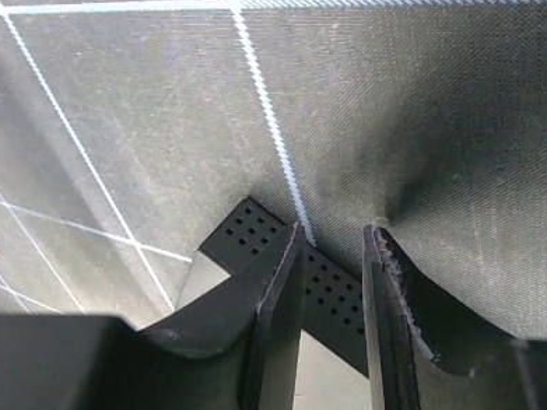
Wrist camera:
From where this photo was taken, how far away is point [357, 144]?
13.7 cm
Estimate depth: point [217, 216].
19.9 cm
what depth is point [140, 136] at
19.4 cm
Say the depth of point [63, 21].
17.6 cm
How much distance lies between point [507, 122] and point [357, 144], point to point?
4.0 cm
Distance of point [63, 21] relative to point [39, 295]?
28.1 cm
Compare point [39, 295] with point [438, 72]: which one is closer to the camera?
point [438, 72]
